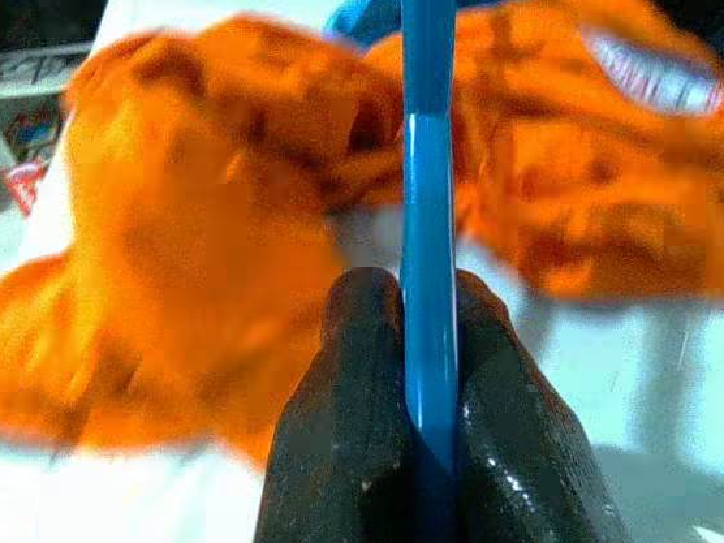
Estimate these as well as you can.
- nearest pick (pixel (712, 218), pixel (132, 253)): Pixel (132, 253).
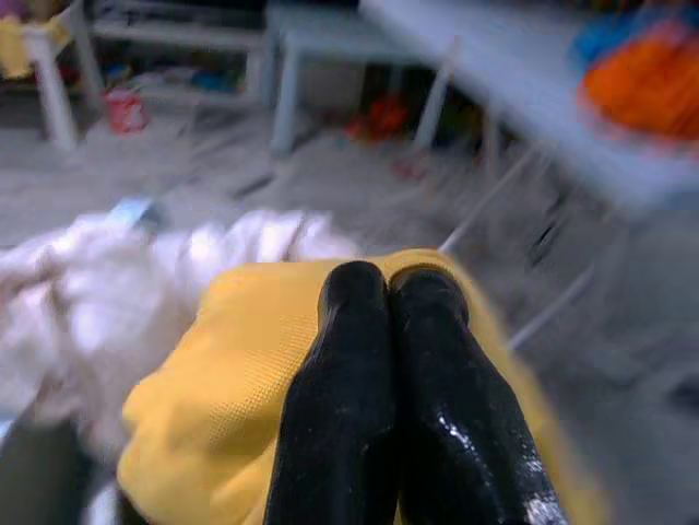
- nearest pick (pixel (27, 411), pixel (664, 143)): Pixel (27, 411).
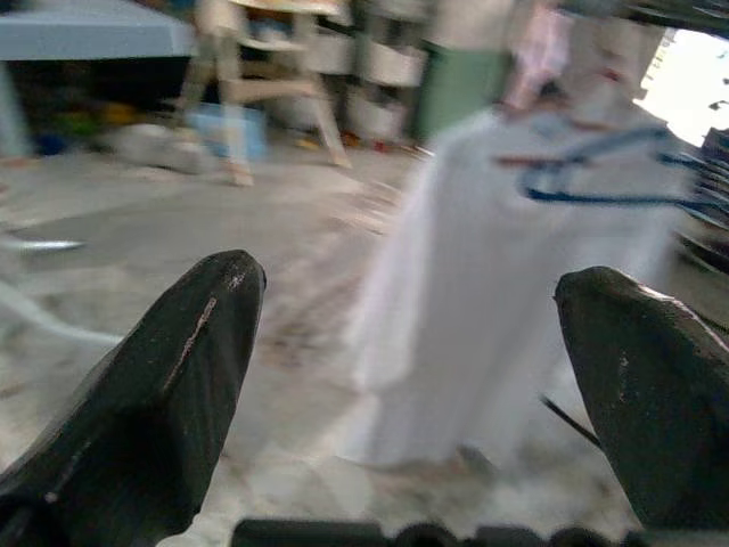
- nearest pick (pixel (202, 359), pixel (485, 465)): Pixel (202, 359).
